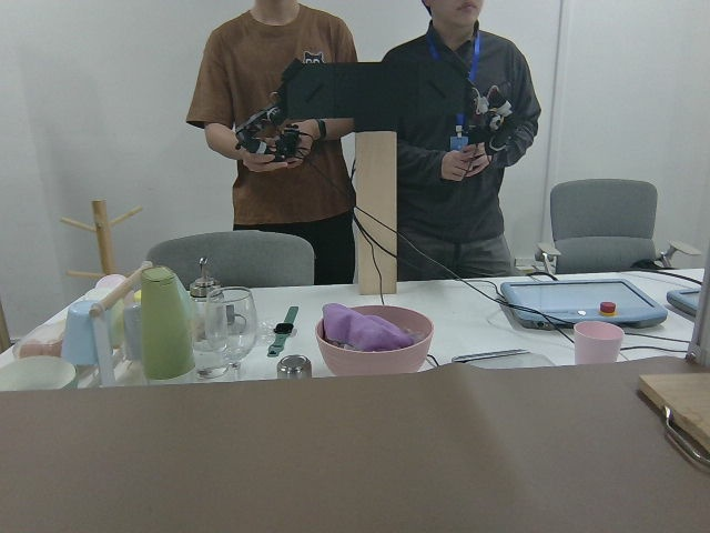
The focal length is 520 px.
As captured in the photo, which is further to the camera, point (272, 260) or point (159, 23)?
point (159, 23)

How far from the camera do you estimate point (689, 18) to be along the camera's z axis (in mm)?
2389

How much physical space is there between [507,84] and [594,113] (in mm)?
1274

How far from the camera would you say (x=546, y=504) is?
1.490 feet

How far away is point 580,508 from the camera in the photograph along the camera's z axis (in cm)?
44.9

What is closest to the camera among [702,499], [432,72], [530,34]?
[702,499]

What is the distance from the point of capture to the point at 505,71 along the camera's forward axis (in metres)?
1.506

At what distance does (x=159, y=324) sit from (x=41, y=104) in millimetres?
2136

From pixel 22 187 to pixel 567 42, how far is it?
2.616 m

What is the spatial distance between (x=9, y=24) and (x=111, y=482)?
97.48 inches

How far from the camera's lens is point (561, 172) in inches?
100.54

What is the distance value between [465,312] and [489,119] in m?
0.462

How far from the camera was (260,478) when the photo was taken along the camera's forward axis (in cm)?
49.9

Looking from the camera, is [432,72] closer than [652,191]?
Yes

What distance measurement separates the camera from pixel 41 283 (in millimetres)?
2533

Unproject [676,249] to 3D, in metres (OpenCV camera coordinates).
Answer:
(1.283, -0.081, 2.063)

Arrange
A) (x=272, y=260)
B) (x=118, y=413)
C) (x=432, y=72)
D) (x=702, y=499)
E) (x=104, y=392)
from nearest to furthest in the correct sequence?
(x=702, y=499) < (x=118, y=413) < (x=104, y=392) < (x=432, y=72) < (x=272, y=260)

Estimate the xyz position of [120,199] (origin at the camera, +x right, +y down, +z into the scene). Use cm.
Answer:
(-112.0, -33.4, 245.4)

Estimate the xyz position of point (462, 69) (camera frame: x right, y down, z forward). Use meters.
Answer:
(0.236, -0.446, 1.150)

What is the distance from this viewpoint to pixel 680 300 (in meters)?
1.106

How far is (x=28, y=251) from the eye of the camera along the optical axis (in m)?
2.484

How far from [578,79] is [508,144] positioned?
1.229 meters

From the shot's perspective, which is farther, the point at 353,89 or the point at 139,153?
the point at 139,153
